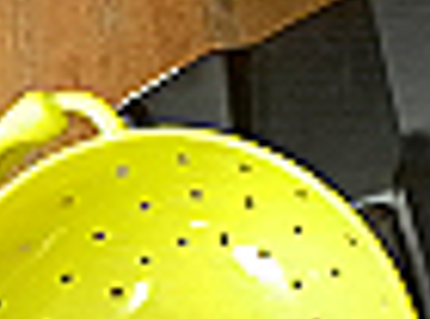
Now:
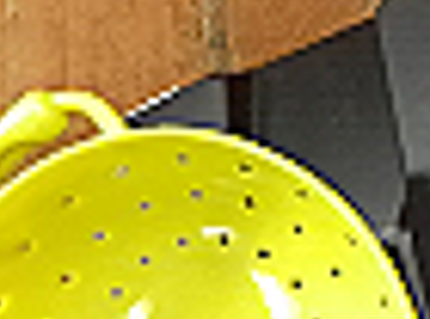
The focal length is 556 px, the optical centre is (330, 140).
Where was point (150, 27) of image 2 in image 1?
[153, 11]
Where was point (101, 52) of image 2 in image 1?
[107, 40]
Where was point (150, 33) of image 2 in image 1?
[153, 17]
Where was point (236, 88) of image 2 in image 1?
[236, 64]
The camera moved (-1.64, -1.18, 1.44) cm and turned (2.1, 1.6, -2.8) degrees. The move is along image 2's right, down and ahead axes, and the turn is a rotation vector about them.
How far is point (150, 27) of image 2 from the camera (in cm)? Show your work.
In image 1: (153, 11)
Lens distortion: small
Corrected for the turn = (153, 11) rotated by (-2.1, -1.6, 2.8) degrees = (143, 22)
Disparity in x = 143 - 150 = -7 px, too small to triangulate
Estimated depth ~ 104.4 cm
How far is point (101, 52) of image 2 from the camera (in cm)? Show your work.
In image 1: (107, 40)
Lens distortion: small
Corrected for the turn = (107, 40) rotated by (-2.1, -1.6, 2.8) degrees = (95, 49)
Disparity in x = 95 - 101 = -6 px, too small to triangulate
Estimated depth ~ 109.9 cm
